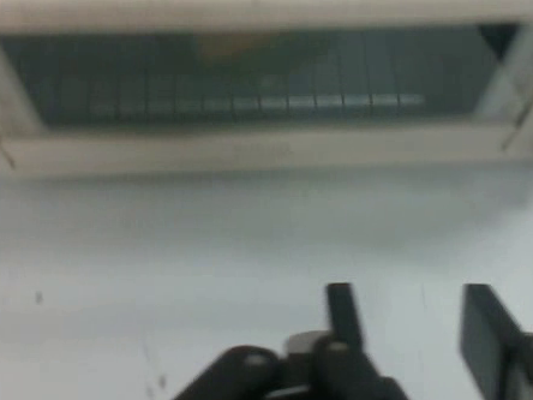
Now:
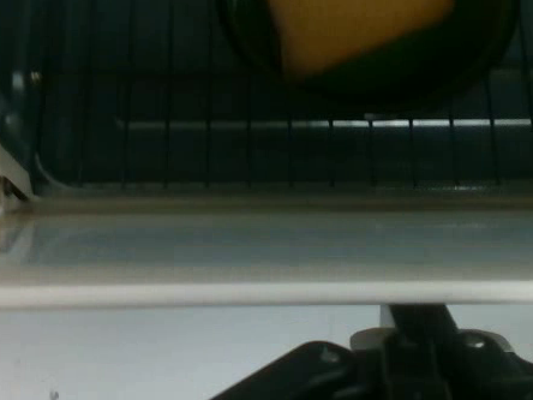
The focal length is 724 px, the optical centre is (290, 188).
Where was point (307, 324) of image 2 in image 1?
[220, 238]
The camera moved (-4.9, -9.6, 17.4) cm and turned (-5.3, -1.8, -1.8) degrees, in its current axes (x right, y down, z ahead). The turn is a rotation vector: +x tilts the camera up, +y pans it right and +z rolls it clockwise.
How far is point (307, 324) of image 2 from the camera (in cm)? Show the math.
In image 1: (220, 238)
Lens distortion: small
With the camera's turn undone = (220, 238) rotated by (5.3, 1.8, 1.8) degrees = (243, 169)
Shift in y = 169 − 324 = -155 px
Pixels from centre = 169 − 188 = -19 px
Depth = (focal length × move down − pixels from centre × move ahead) / shift = (724 × (-9.6) − (-19) × 17.4) / (-155) = (-6950.4 − (-330.6)) / (-155) = -6619.8 / (-155) = 42.7 cm
